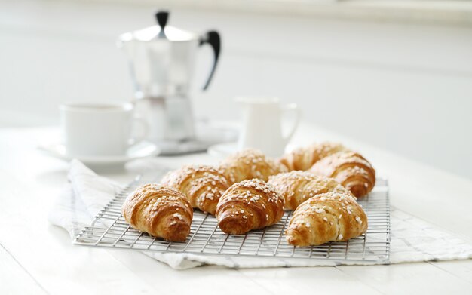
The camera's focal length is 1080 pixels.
check: width of the white ceramic pitcher < 4 centimeters? Answer: no
Need to know how long the white saucer at (104, 161) is before moving on. Answer in centimeters. Answer: I make the white saucer at (104, 161) about 16 centimeters.
Longest side of the stovetop espresso maker — how long (centimeters)? Answer: Somewhere around 19 centimeters.
